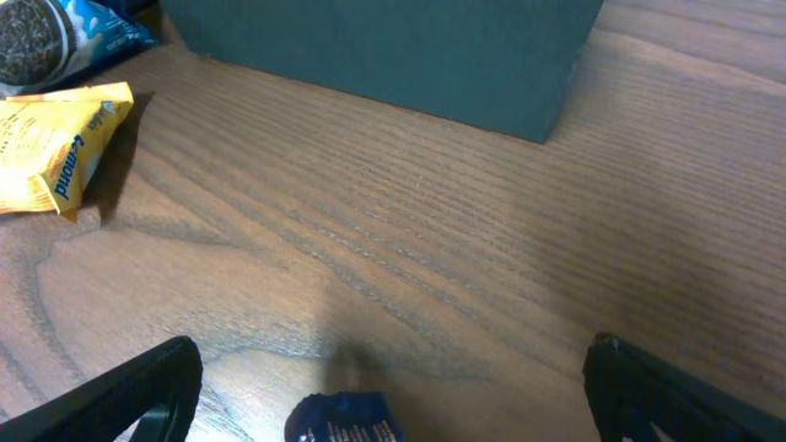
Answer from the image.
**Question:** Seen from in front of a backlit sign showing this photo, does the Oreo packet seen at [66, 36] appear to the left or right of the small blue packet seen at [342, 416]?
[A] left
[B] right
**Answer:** [A] left

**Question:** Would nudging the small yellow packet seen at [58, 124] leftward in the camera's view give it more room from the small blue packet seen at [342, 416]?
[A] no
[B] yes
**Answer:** [B] yes

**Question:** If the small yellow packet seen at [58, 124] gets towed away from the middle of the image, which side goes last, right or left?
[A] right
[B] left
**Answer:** [A] right

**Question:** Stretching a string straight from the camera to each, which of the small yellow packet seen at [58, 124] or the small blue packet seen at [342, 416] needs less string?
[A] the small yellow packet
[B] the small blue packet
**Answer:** [B] the small blue packet

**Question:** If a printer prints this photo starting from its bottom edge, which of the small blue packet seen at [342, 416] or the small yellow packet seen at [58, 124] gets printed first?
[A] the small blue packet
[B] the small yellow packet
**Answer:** [A] the small blue packet

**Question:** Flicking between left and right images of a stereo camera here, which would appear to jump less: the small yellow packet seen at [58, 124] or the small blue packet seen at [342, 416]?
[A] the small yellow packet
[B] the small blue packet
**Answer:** [A] the small yellow packet

